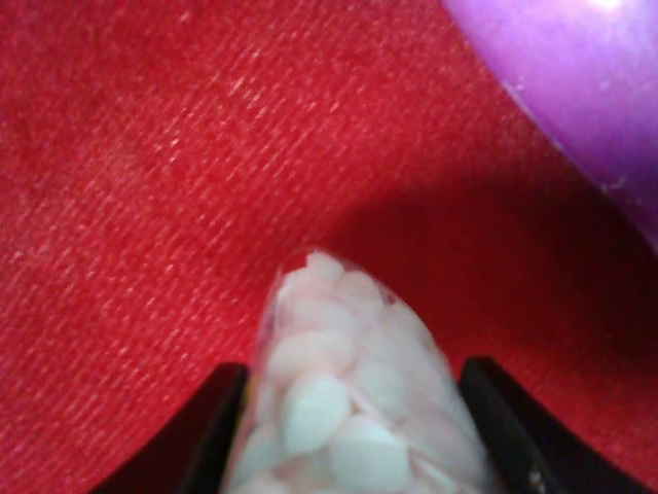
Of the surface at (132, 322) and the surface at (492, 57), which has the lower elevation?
surface at (132, 322)
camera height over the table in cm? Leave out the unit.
13.9
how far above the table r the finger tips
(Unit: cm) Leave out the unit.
3.0
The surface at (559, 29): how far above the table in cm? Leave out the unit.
4.5
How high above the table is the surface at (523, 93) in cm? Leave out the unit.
3.7
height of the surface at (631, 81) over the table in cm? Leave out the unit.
4.7
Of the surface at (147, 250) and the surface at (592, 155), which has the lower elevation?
surface at (147, 250)
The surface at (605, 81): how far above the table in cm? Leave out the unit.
4.5
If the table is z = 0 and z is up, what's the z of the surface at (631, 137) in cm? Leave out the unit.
4.4
